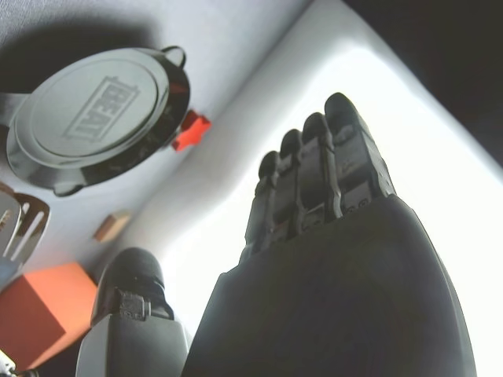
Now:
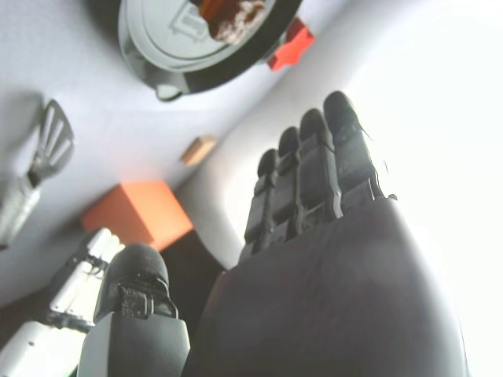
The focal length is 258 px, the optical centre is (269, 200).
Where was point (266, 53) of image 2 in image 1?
[165, 141]
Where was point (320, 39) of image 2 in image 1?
[216, 123]
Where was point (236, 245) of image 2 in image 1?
hidden
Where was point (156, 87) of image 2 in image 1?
[52, 187]
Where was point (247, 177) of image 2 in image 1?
[168, 244]
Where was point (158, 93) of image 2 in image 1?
[55, 190]
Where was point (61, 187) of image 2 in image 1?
out of view
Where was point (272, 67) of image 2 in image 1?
[176, 148]
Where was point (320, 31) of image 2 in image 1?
[215, 116]
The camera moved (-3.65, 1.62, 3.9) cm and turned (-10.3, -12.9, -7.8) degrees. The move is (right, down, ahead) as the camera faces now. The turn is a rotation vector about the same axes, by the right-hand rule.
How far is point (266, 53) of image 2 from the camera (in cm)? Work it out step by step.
Same point in image 1: (165, 141)
Lens distortion: small
Corrected for the turn = (165, 141) rotated by (10.3, 12.9, 7.8) degrees = (235, 85)
Parallax in y = 85 − 53 = 32 px
Pixels from centre = 85 − 200 = -115 px
Depth = (focal length × move down − pixels from centre × move ahead) / parallax = (258 × 1.62 − (-115) × 3.9) / 32 = (417.96 − (-448.5)) / 32 = 866.46 / 32 = 27.1 cm
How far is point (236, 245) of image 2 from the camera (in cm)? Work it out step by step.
Same point in image 1: hidden, so can't triangulate
Depth by eye ≈ 56.4 cm
